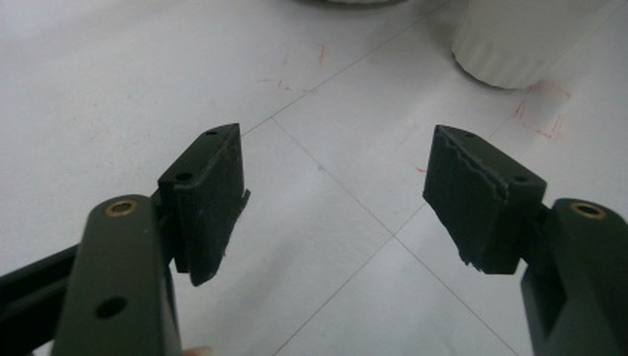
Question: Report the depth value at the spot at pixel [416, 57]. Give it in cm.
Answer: 21.3 cm

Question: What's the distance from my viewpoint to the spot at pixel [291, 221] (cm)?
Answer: 15.4 cm

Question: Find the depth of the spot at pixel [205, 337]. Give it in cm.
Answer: 12.9 cm

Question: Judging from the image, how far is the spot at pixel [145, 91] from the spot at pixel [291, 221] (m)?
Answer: 0.117 m

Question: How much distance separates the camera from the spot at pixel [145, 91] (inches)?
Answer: 7.3 in

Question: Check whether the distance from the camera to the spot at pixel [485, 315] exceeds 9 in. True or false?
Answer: false

